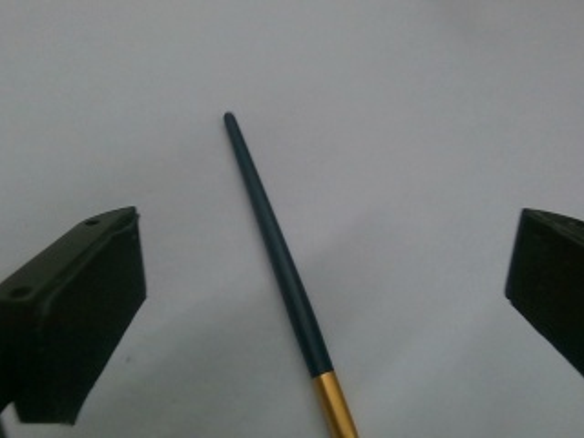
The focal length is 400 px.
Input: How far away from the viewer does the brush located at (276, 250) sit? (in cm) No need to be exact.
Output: Approx. 14 cm.
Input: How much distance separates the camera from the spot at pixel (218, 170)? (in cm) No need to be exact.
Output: Approx. 16 cm.
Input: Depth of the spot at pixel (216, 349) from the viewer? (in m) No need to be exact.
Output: Approx. 0.12 m.
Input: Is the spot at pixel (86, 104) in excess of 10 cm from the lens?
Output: Yes.
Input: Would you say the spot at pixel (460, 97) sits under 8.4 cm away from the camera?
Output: No.
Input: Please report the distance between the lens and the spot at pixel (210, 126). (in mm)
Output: Approx. 168 mm.
